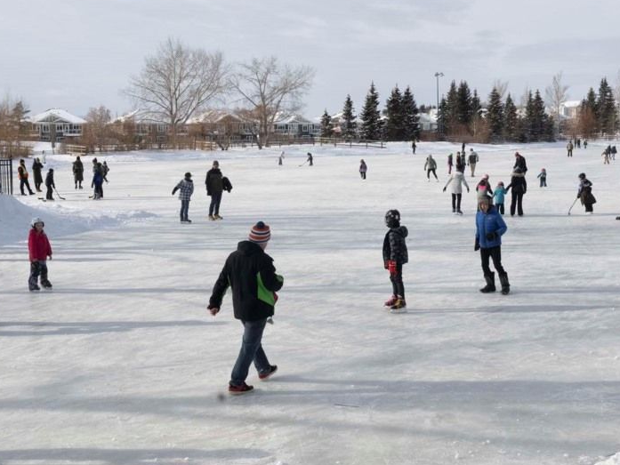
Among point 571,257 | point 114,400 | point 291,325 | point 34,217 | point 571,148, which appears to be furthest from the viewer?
point 571,148

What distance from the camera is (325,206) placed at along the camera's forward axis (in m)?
20.0

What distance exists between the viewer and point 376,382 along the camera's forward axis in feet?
17.9

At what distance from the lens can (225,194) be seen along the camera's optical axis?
26182 millimetres

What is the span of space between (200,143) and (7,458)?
6726cm

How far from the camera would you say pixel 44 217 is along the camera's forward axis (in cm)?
1708

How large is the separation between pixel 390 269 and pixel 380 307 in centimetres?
57

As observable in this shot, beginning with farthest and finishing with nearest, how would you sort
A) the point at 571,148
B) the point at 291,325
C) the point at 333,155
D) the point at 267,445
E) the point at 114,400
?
the point at 333,155 > the point at 571,148 > the point at 291,325 > the point at 114,400 > the point at 267,445

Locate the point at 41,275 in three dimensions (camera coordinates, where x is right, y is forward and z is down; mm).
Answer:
(-3798, 9612, 600)

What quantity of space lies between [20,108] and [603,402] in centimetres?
7966

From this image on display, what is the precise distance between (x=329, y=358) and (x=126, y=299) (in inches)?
148

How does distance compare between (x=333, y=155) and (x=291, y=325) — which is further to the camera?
(x=333, y=155)

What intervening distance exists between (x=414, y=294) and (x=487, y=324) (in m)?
1.64

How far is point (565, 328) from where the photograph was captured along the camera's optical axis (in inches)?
270

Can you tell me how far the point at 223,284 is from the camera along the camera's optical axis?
5.44m

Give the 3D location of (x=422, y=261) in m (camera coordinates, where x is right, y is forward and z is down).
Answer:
(1.87, 10.95, 0.49)

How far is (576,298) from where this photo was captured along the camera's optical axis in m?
8.15

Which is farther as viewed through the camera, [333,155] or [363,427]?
[333,155]

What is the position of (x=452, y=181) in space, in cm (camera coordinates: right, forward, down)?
(385, 1769, -137)

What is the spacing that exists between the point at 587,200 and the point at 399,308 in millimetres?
10912

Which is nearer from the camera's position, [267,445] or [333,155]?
[267,445]

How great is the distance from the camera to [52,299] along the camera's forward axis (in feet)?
29.5

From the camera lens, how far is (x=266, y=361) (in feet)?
18.5
